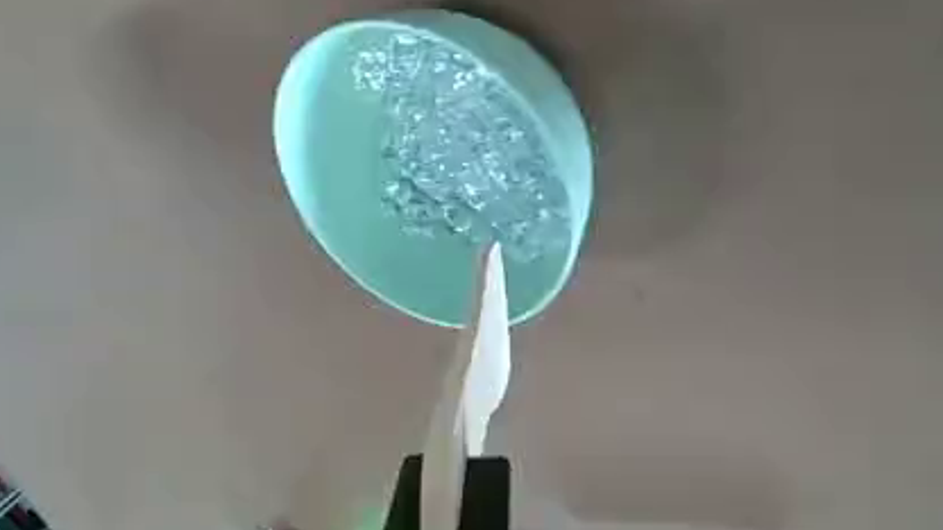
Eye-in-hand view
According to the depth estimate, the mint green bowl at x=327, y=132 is 0.538 m from the camera.
